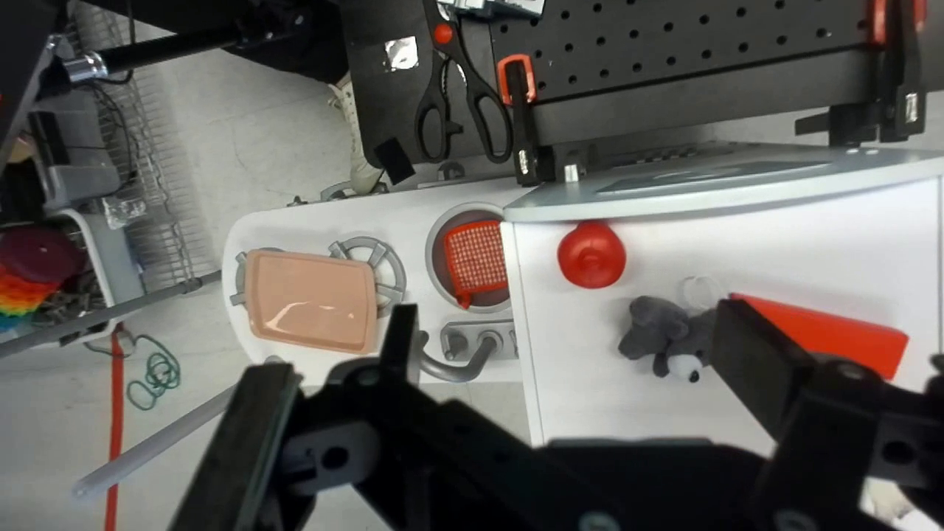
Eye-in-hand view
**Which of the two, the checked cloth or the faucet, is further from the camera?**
The checked cloth

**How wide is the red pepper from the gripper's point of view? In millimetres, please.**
38 millimeters

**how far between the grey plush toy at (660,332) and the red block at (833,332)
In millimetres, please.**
97 millimeters

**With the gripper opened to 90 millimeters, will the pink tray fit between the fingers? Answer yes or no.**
No

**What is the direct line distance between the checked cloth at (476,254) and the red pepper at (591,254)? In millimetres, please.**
495 millimeters

